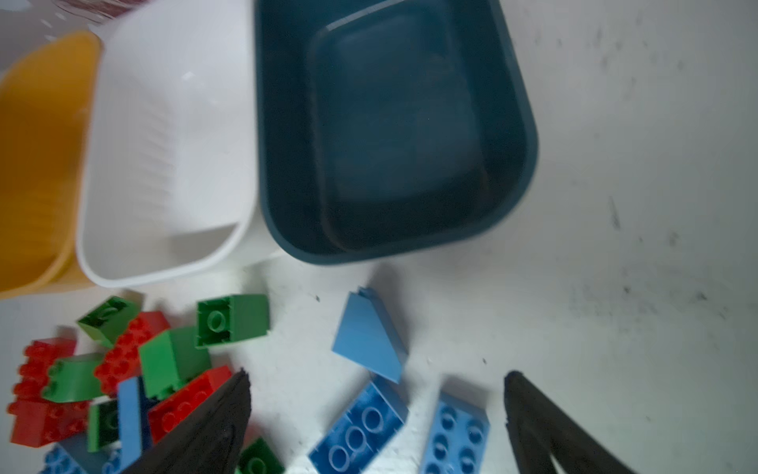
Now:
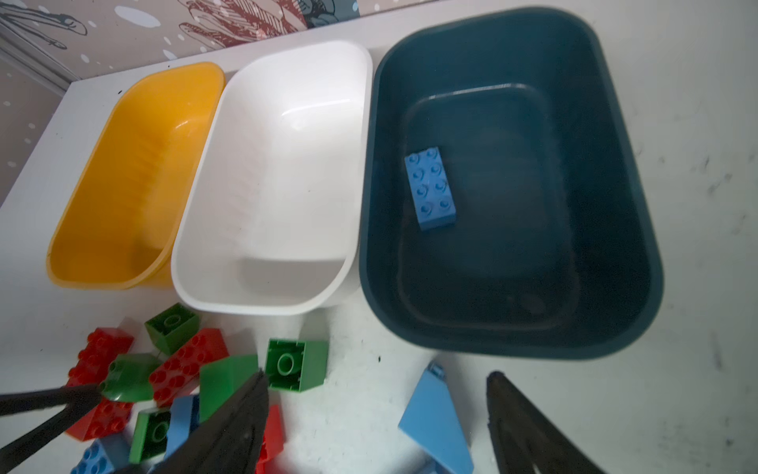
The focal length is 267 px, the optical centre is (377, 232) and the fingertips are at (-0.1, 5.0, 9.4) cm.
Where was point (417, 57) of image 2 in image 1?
out of view
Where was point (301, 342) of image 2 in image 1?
[227, 297]
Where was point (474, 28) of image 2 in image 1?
out of view
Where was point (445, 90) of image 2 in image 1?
[341, 14]
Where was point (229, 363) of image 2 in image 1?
[167, 337]
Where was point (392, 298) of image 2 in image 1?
[316, 238]
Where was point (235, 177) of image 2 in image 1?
[140, 153]
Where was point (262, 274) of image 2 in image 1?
[189, 244]
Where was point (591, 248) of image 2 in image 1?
[494, 144]
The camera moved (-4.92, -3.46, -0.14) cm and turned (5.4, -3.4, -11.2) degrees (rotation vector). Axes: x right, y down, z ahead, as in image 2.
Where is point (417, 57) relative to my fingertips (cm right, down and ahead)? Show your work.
Match in image 1: out of view, so can't triangulate
Depth ≈ 24.3 cm
Right of the camera ≈ 3.6 cm
Down from the camera ≈ -15.0 cm
From the fingertips = (right, down, depth) - fingertips = (3.6, -15.0, 24.3) - (-0.1, 5.0, 9.4) = (3.7, -20.0, 14.9) cm
Is that point where the fingertips would close? no
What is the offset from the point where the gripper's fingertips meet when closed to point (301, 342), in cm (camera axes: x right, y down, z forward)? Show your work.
Match in image 1: (227, 297)
Lens distortion: small
Corrected for the turn = (227, 297) rotated by (-5.4, 3.4, 11.2) degrees = (232, 293)
Shift in x = 232 - 301 = -69 px
Pixels from centre = 232 - 377 = -145 px
Depth = (focal length × move right - pixels from centre × move ahead) / shift = (267 × (-4.92) - (-145) × (-0.14)) / (-69) = (-1313.64 - 20.3) / (-69) = -1333.94 / (-69) = 19.3 cm
Right of the camera ≈ -5.5 cm
Down from the camera ≈ 7.4 cm
From the fingertips = (right, down, depth) - fingertips = (-5.5, 7.4, 19.3) - (-0.1, 5.0, 9.4) = (-5.4, 2.4, 9.9) cm
Is that point where the fingertips would close? no
